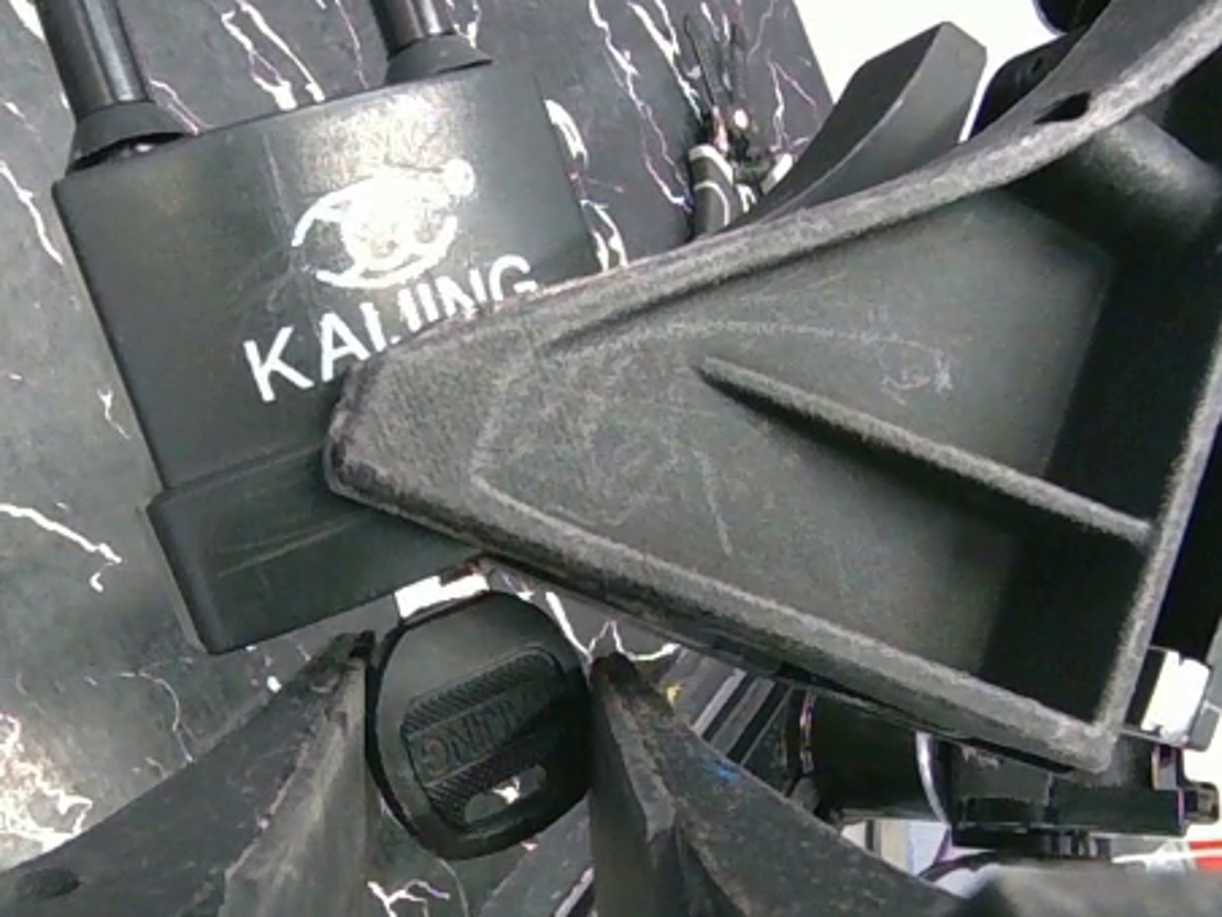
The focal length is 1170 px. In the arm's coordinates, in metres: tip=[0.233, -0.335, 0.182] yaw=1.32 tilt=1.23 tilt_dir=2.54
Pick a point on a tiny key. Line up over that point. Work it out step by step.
Tiny key: pixel (469, 745)
Where the gripper would land: (479, 672)
Gap right in the picture ≈ -0.019 m
Gap up in the picture ≈ -0.010 m
Picture right, in the arm's axes = (cos(yaw), sin(yaw)) = (cos(1.32), sin(1.32)) = (0.248, 0.969)
Picture up, in the arm's axes = (-sin(yaw), cos(yaw)) = (-0.969, 0.248)
Move = gap right * picture right + gap up * picture up = -0.019 * (0.248, 0.969) + (-0.010) * (-0.969, 0.248) = (0.005, -0.021) m
New position = tip + move = (0.233, -0.335) + (0.005, -0.021) = (0.238, -0.356) m
Distance to move = sqrt(0.005^2 + (-0.021)^2) = 0.022 m
Lined up before moving (within 0.02 m)? 0.022 >= 0.02, so no
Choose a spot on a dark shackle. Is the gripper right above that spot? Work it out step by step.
Dark shackle: pixel (82, 4)
Where the gripper would land: (479, 672)
Gap right in the picture ≈ -0.064 m
Gap up in the picture ≈ 0.059 m
Picture right, in the arm's axes = (cos(yaw), sin(yaw)) = (cos(1.32), sin(1.32)) = (0.248, 0.969)
Picture up, in the arm's axes = (-sin(yaw), cos(yaw)) = (-0.969, 0.248)
Move = gap right * picture right + gap up * picture up = -0.064 * (0.248, 0.969) + 0.059 * (-0.969, 0.248) = (-0.073, -0.047) m
New position = tip + move = (0.233, -0.335) + (-0.073, -0.047) = (0.160, -0.382) m
Distance to move = sqrt((-0.073)^2 + (-0.047)^2) = 0.087 m
Lined up (within 0.02 m)? 0.087 >= 0.02, so no
